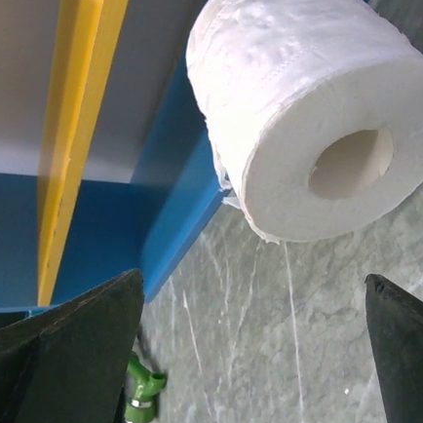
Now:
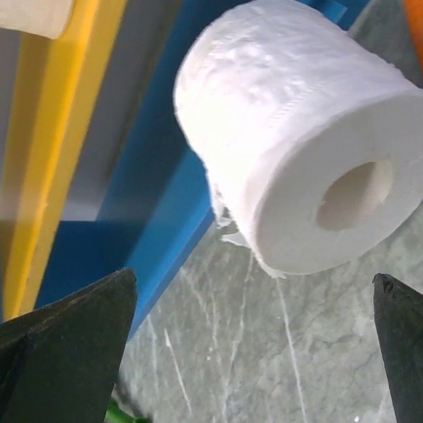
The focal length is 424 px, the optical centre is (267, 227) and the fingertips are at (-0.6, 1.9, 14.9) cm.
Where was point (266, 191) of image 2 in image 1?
[253, 154]
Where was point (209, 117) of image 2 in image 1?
[211, 77]
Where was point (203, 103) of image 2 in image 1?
[207, 64]
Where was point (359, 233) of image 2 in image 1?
[357, 204]
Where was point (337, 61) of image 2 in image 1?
[337, 23]
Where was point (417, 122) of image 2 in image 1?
[416, 90]
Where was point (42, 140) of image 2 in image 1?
[69, 97]
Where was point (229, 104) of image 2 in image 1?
[229, 65]
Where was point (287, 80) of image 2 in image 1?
[283, 41]
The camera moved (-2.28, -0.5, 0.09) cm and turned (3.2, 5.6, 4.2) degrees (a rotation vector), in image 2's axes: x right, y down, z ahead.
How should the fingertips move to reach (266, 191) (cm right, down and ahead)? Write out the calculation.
In image 1: (253, 154)
Lens distortion: small
Without the rotation = (253, 154) rotated by (-3.2, -5.6, -4.2) degrees = (207, 180)
Disparity in x = 207 - 266 = -59 px
Pixels from centre = 207 - 267 = -60 px
Depth = (focal length × move right - pixels from centre × move ahead) / disparity = (424 × (-2.28) - (-60) × 0.09) / (-59) = (-966.72 - (-5.4)) / (-59) = -961.32 / (-59) = 16.3 cm
Right of the camera = (x - centre x) × depth / focal length = (266 - 267) × 16.3 / 424 = 0.0 cm
Down from the camera = (y - centre y) × depth / focal length = (191 - 227) × 16.3 / 424 = -1.4 cm
From the fingertips = (right, down, depth) - fingertips = (0.0, -1.4, 16.3) - (-0.6, 1.9, 14.9) = (0.6, -3.3, 1.4) cm
Would the fingertips close on that exact spot? no
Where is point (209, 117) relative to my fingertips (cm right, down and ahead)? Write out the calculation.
In image 1: (211, 77)
Lens distortion: small
Without the rotation = (211, 77) rotated by (-3.2, -5.6, -4.2) degrees = (159, 107)
Disparity in x = 159 - 209 = -50 px
Pixels from centre = 159 - 267 = -108 px
Depth = (focal length × move right - pixels from centre × move ahead) / disparity = (424 × (-2.28) - (-108) × 0.09) / (-50) = (-966.72 - (-9.72)) / (-50) = -957 / (-50) = 19.1 cm
Right of the camera = (x - centre x) × depth / focal length = (209 - 267) × 19.1 / 424 = -2.6 cm
Down from the camera = (y - centre y) × depth / focal length = (117 - 227) × 19.1 / 424 = -5.0 cm
From the fingertips = (right, down, depth) - fingertips = (-2.6, -5.0, 19.1) - (-0.6, 1.9, 14.9) = (-2.0, -6.9, 4.2) cm
Would the fingertips close on that exact spot? no
